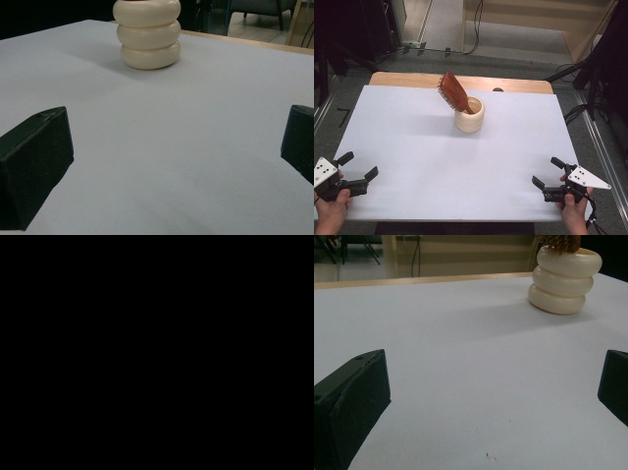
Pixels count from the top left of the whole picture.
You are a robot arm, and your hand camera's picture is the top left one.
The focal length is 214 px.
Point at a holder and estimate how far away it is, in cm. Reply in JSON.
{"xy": [149, 33], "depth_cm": 31.0}
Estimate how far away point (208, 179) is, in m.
0.168
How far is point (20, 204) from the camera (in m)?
0.060
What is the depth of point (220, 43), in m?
0.438
